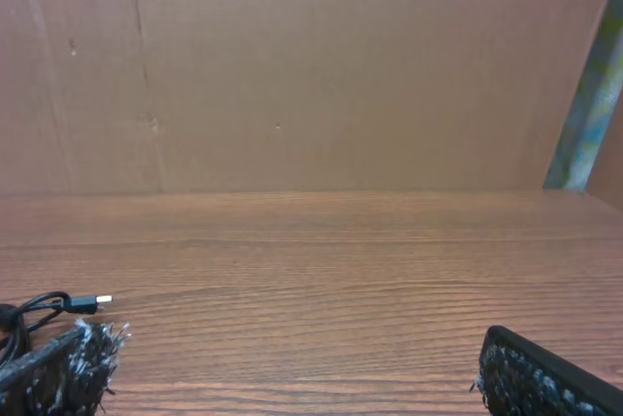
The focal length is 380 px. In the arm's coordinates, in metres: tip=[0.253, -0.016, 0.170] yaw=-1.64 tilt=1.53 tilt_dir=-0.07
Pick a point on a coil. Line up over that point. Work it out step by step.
Coil: at (13, 318)
Going straight down, the gripper lands: below the image
Error right in the image: about -0.257 m
Error up in the image: about 0.181 m
Image right, in the arm's axes = (cos(yaw), sin(yaw)) = (cos(-1.64), sin(-1.64)) = (-0.069, -0.998)
Image up, in the arm's axes = (-sin(yaw), cos(yaw)) = (0.998, -0.069)
Move = error right * image right + error up * image up = -0.257 * (-0.069, -0.998) + 0.181 * (0.998, -0.069) = (0.198, 0.244) m
Goal = tip + move = (0.253, -0.016) + (0.198, 0.244) = (0.451, 0.228) m
Length of the move = sqrt(0.198^2 + 0.244^2) = 0.314 m
Lined up before the move (within 0.02 m)? 0.314 >= 0.02, so no
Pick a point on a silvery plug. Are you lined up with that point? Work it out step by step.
Silvery plug: at (90, 303)
Going straight down, the gripper lands: below the image
Error right in the image: about -0.194 m
Error up in the image: about 0.198 m
Image right, in the arm's axes = (cos(yaw), sin(yaw)) = (cos(-1.64), sin(-1.64)) = (-0.069, -0.998)
Image up, in the arm's axes = (-sin(yaw), cos(yaw)) = (0.998, -0.069)
Move = error right * image right + error up * image up = -0.194 * (-0.069, -0.998) + 0.198 * (0.998, -0.069) = (0.211, 0.180) m
Goal = tip + move = (0.253, -0.016) + (0.211, 0.180) = (0.464, 0.164) m
Length of the move = sqrt(0.211^2 + 0.180^2) = 0.277 m
Lined up (within 0.02 m)? 0.277 >= 0.02, so no
